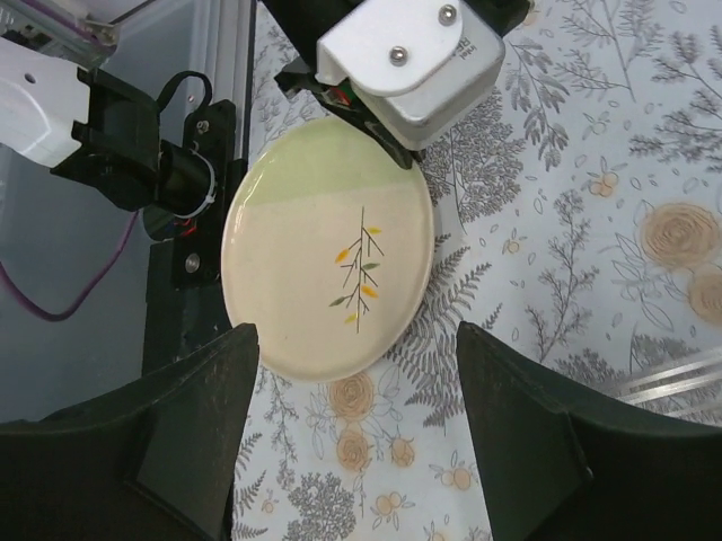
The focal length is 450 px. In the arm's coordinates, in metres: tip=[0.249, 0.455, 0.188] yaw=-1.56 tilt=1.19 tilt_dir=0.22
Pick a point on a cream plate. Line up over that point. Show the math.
Cream plate: at (327, 254)
Spot straight below the gripper: (479, 363)
Error right in the image ~ -0.109 m
Error up in the image ~ 0.087 m
Image right, in the arm's axes = (cos(yaw), sin(yaw)) = (cos(-1.56), sin(-1.56)) = (0.011, -1.000)
Image up, in the arm's axes = (-sin(yaw), cos(yaw)) = (1.000, 0.011)
Move = error right * image right + error up * image up = -0.109 * (0.011, -1.000) + 0.087 * (1.000, 0.011) = (0.086, 0.110) m
Goal = tip + move = (0.249, 0.455) + (0.086, 0.110) = (0.335, 0.565) m
Distance to move = sqrt(0.086**2 + 0.110**2) = 0.140 m
Already lined up (within 0.02 m)? 0.140 >= 0.02, so no
